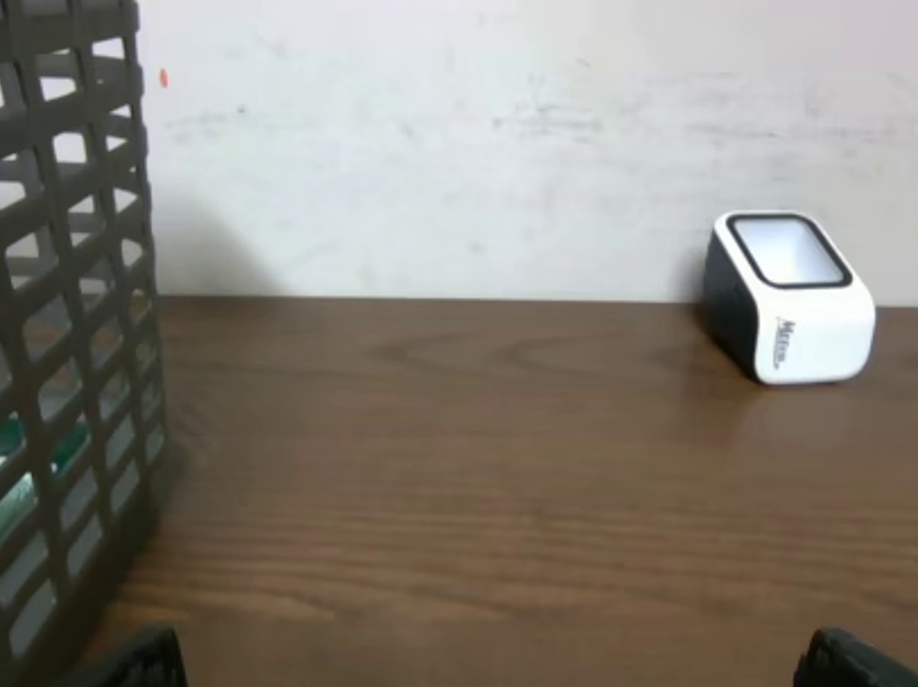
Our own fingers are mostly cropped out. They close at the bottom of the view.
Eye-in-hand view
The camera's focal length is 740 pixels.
Estimate the straight-line distance from the gripper tips to the white barcode scanner seen at column 787, row 308. In cm, please. Leave out the unit.
Answer: 44.5
